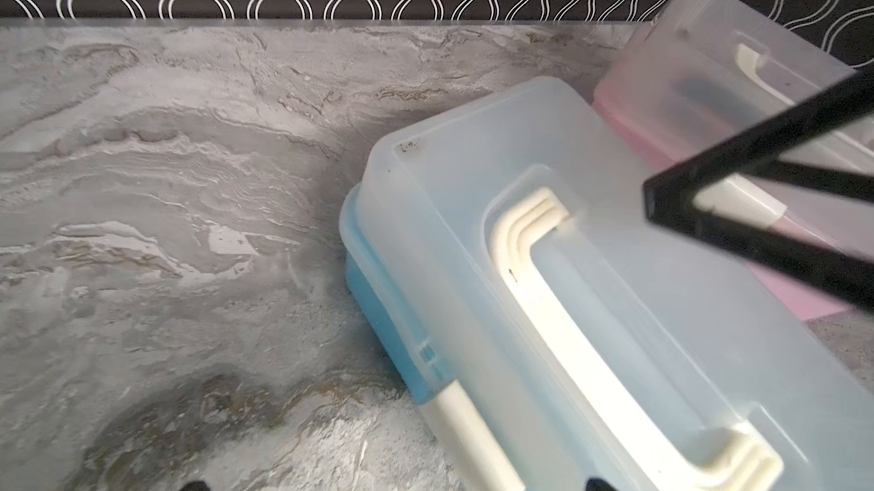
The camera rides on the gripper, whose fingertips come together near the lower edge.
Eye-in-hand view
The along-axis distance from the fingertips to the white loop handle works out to 4.7 cm.
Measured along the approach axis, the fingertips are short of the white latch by 5.2 cm.
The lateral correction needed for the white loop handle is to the right.
